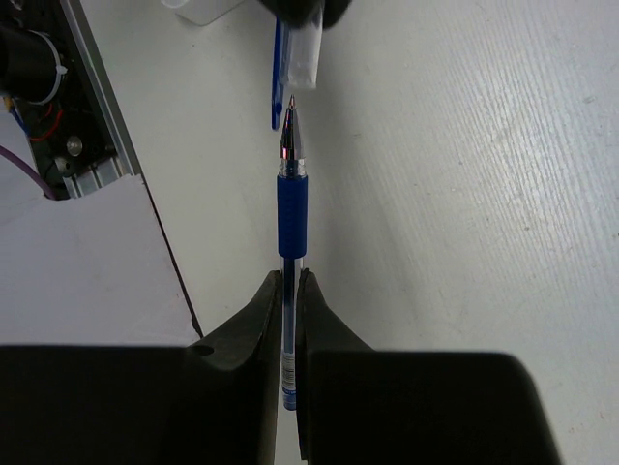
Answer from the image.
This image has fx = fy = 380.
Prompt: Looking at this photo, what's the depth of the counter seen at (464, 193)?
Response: approximately 273 mm

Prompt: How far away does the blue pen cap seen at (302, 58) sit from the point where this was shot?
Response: approximately 106 mm

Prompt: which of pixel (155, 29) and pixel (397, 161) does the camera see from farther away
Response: pixel (155, 29)

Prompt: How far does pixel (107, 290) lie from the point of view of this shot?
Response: approximately 392 mm

